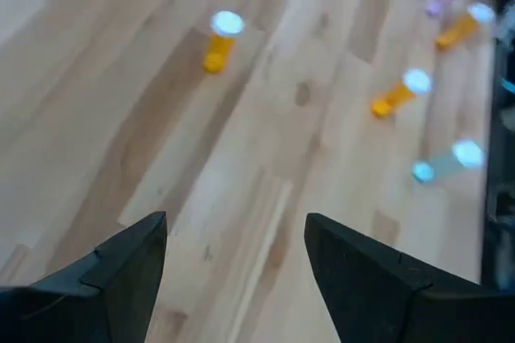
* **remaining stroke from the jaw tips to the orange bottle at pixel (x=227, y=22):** 214mm
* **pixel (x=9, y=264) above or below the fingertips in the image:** below
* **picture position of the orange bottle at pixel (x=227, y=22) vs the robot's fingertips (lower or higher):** higher
